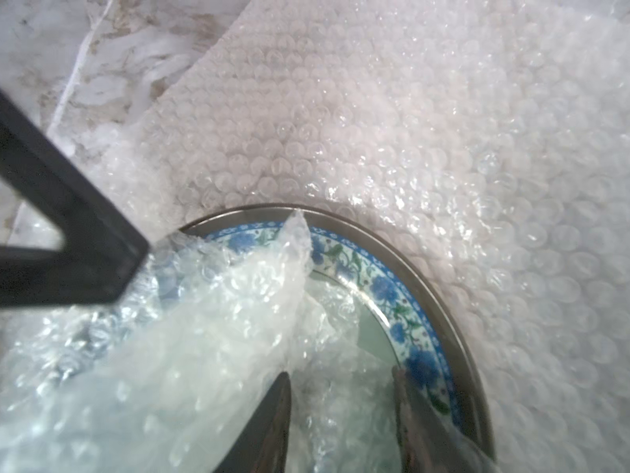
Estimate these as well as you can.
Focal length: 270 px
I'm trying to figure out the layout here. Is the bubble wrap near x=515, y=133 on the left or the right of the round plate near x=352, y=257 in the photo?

right

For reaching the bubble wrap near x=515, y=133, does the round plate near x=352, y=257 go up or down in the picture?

up

